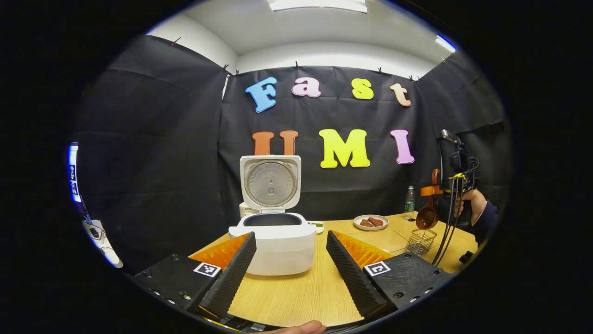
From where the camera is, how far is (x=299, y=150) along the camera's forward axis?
0.914 m

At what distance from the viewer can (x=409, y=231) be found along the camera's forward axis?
1.478 feet

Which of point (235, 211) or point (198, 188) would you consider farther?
point (235, 211)

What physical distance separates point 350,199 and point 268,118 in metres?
0.807

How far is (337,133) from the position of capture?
902mm

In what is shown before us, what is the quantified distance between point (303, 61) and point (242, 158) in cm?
116.7

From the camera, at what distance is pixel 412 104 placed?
2.599 feet

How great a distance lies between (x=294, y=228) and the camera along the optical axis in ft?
1.059

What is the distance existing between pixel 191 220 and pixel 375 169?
1.198m

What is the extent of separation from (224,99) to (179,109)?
42.4cm

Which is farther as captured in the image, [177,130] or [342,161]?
[342,161]

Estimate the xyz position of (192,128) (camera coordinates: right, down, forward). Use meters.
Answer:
(-0.625, -0.285, 0.704)

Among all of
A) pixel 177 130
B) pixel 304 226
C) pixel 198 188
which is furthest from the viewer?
pixel 198 188

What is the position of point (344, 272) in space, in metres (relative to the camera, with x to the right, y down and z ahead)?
(0.037, 0.088, 0.083)

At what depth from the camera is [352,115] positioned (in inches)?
34.94

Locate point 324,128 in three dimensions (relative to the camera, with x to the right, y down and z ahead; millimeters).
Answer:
(181, -303, 906)

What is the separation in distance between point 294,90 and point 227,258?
1098mm

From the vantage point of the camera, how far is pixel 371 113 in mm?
873

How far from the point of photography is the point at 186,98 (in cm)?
61.5

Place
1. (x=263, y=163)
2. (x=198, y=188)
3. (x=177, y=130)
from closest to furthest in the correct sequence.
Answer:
(x=263, y=163) < (x=177, y=130) < (x=198, y=188)

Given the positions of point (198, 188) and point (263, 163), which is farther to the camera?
point (198, 188)

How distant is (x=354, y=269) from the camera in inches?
2.78

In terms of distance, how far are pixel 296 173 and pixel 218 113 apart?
80.7cm
